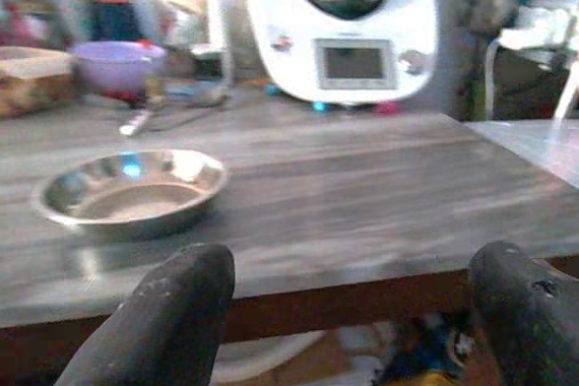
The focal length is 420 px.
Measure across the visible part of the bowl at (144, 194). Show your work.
True size ≈ 12.7 cm
Edge pixels: (32, 200), (220, 190)
Size in pixels = sqrt((220 - 32)^2 + (200 - 190)^2) = 188 px
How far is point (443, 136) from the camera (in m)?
0.539
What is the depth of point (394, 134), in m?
0.539
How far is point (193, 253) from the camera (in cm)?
8.8
